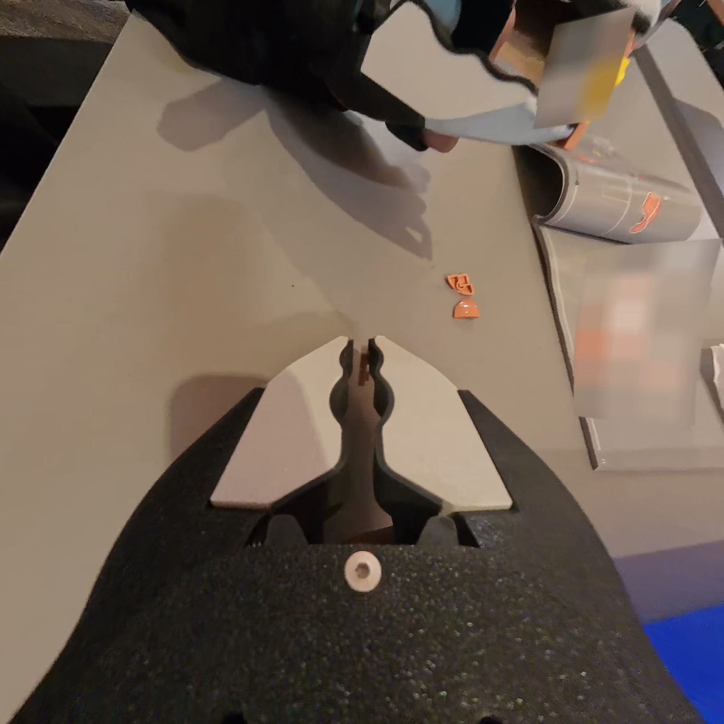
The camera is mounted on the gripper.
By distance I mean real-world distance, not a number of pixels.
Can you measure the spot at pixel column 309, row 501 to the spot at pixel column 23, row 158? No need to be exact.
That's roughly 27cm.
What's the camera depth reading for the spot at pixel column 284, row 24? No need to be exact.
Roughly 19cm from the viewpoint.
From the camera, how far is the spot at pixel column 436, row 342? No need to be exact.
Close to 19cm.
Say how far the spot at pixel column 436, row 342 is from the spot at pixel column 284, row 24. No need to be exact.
Straight line: 22cm.
